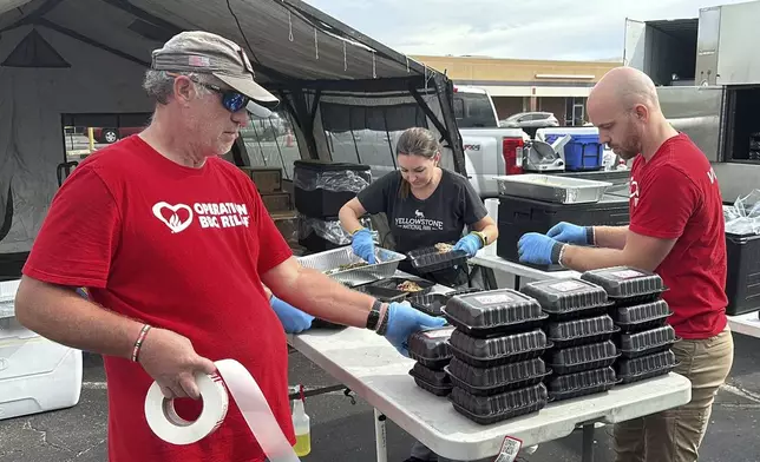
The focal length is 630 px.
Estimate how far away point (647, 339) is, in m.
1.962
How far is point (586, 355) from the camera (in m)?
1.846
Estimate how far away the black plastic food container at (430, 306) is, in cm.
271.3
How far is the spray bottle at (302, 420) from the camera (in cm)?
307.2
